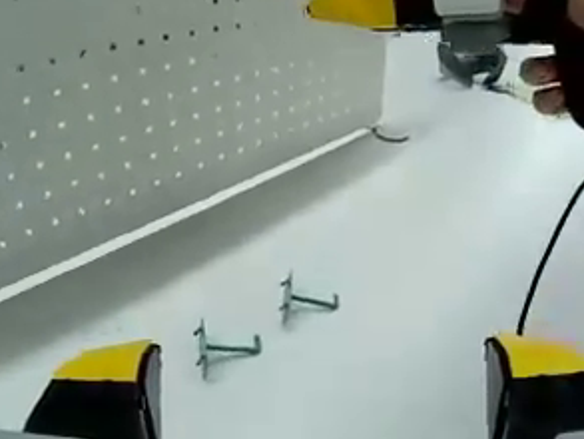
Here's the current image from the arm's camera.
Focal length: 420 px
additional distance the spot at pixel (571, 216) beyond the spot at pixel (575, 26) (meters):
0.253
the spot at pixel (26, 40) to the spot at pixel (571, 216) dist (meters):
0.548
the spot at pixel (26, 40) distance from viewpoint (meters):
0.235
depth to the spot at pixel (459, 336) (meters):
0.285
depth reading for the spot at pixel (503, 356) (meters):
0.095
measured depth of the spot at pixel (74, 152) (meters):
0.303
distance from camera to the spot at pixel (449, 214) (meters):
0.422
